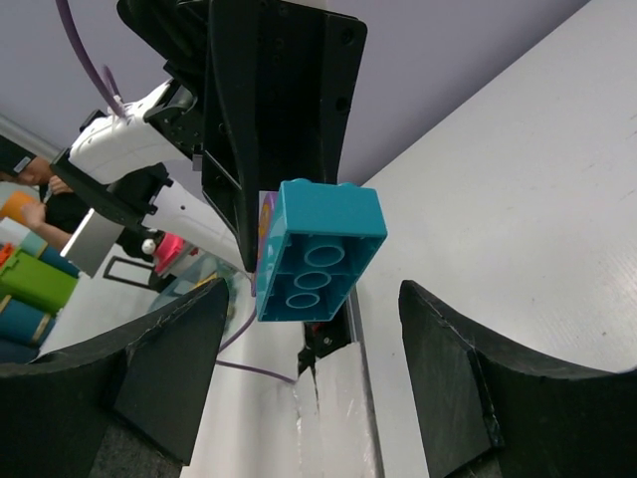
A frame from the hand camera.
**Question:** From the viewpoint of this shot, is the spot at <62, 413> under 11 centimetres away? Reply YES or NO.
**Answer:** YES

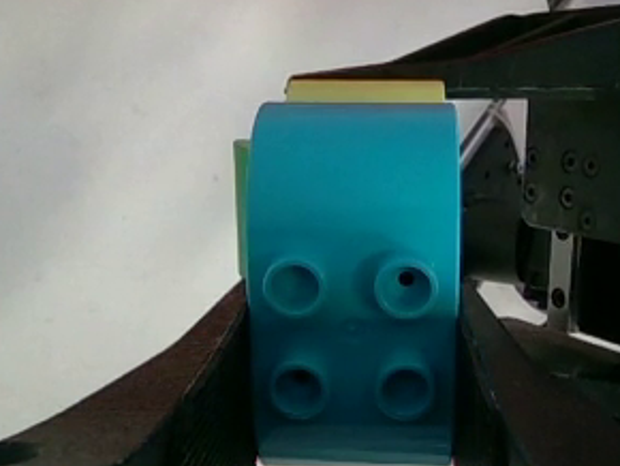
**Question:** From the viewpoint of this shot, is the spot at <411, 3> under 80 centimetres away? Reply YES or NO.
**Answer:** YES

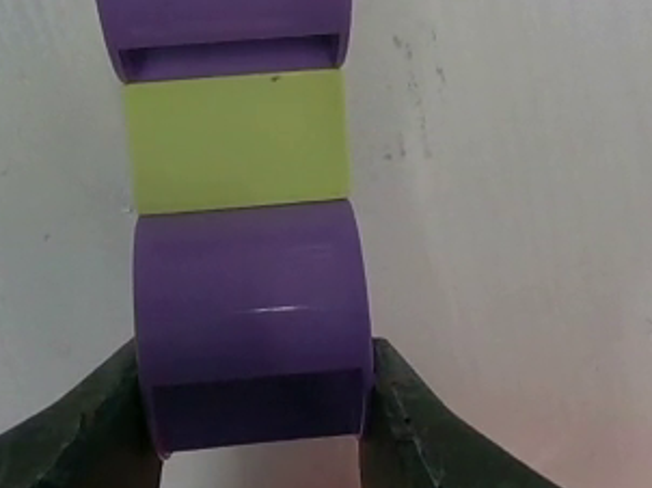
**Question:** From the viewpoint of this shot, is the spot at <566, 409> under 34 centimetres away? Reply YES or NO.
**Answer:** YES

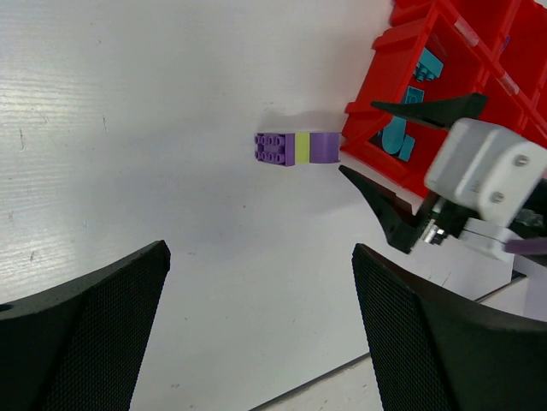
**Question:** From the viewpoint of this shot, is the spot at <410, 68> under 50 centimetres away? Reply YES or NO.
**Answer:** YES

